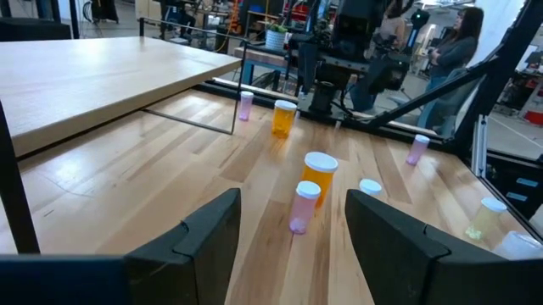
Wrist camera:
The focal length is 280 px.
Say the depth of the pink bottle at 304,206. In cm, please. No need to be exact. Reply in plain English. Roughly 31 cm from the viewpoint.
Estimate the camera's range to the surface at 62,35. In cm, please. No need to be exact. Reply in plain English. Approximately 250 cm.
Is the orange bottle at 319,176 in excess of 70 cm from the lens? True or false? False.
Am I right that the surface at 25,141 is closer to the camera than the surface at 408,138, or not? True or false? True.
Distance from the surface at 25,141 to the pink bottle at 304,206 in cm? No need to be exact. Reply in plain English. That's roughly 24 cm.
